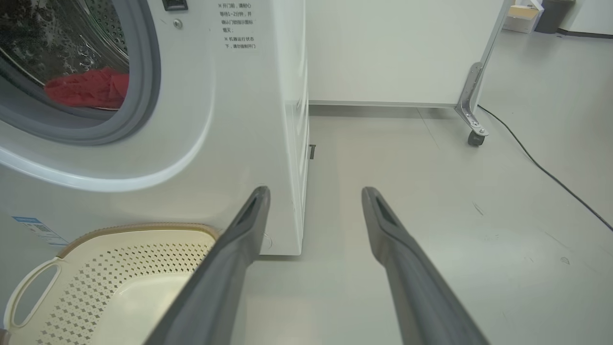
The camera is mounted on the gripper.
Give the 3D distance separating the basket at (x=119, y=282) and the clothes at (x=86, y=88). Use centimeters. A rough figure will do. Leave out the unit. 35
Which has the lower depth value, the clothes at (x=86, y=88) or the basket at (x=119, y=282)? clothes
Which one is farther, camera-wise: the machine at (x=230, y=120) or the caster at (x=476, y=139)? caster
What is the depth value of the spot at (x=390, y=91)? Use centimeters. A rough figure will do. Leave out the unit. 85
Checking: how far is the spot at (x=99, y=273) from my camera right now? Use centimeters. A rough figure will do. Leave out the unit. 41
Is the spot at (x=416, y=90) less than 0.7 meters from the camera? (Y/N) N
